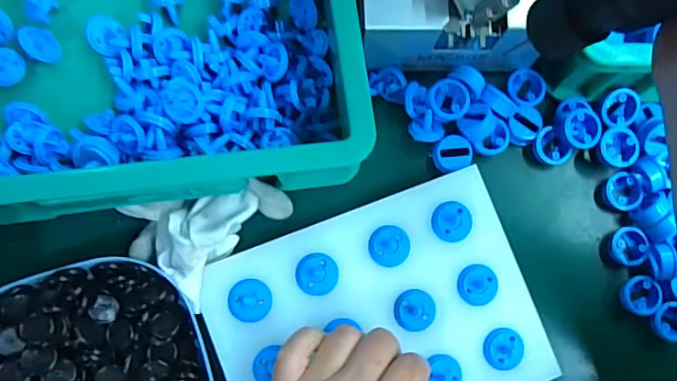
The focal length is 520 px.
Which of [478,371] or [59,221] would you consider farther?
[59,221]

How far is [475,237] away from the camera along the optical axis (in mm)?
335

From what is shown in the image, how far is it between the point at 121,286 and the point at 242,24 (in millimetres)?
186

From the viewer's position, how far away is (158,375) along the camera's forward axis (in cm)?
32.5

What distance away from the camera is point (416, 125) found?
14.24 inches

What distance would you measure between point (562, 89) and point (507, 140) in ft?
0.182

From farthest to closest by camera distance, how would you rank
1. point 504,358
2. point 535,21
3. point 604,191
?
1. point 604,191
2. point 504,358
3. point 535,21

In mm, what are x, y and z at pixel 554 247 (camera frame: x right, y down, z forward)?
(153, 40, 353)

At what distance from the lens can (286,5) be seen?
38.3cm

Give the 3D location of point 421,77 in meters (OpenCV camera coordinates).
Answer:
(0.060, -0.078, 0.371)

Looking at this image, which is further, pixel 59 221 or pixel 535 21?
pixel 59 221

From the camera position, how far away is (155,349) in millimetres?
330

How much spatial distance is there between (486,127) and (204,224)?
0.195 m

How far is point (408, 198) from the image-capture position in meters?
0.344

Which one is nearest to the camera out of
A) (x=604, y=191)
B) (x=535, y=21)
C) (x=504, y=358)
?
(x=535, y=21)

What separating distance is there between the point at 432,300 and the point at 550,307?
0.086 metres

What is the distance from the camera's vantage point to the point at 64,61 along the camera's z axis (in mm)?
387

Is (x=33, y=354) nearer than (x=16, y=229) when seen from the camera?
Yes

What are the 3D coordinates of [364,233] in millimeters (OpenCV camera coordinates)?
(18, 29, 337)

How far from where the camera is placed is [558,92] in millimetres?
367

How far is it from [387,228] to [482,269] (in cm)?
6.7

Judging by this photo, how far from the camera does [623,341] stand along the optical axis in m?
0.344

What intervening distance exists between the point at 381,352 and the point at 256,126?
0.163 meters
